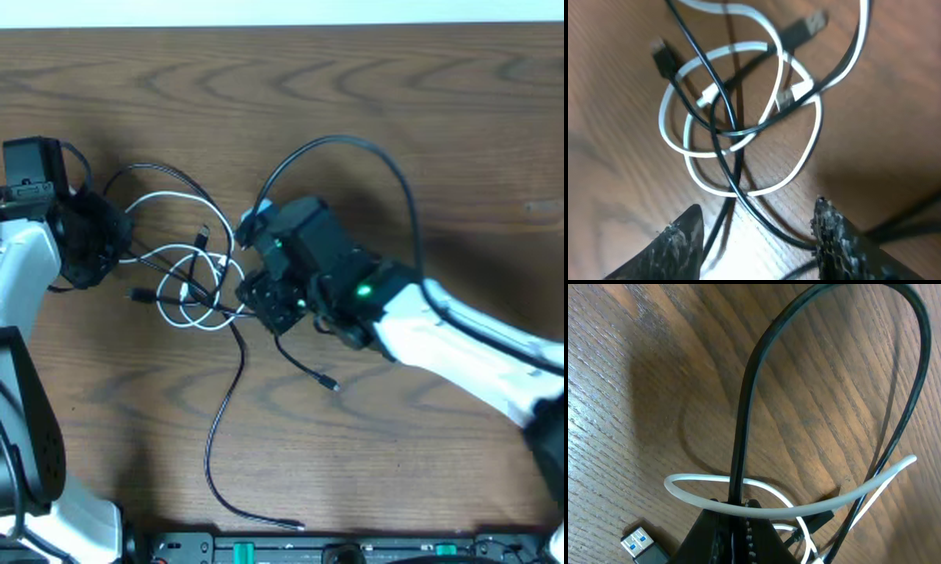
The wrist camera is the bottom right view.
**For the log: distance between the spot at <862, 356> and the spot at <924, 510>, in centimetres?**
18.2 cm

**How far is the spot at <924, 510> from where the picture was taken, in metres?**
0.254 m

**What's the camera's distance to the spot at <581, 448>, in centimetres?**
10.7 cm

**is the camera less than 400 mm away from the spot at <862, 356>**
yes

